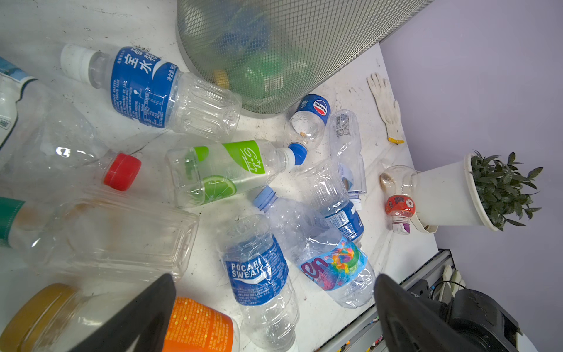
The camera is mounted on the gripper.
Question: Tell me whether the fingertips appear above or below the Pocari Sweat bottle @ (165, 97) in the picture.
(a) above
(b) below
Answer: (b)

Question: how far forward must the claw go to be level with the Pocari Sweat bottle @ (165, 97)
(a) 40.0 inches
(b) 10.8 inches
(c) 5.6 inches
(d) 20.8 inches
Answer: (c)

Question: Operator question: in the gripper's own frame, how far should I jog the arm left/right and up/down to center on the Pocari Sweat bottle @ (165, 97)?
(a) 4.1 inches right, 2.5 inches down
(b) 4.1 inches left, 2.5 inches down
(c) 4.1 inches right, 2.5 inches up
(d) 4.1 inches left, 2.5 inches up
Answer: (d)

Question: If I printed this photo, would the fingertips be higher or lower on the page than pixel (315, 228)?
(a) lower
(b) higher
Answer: (a)

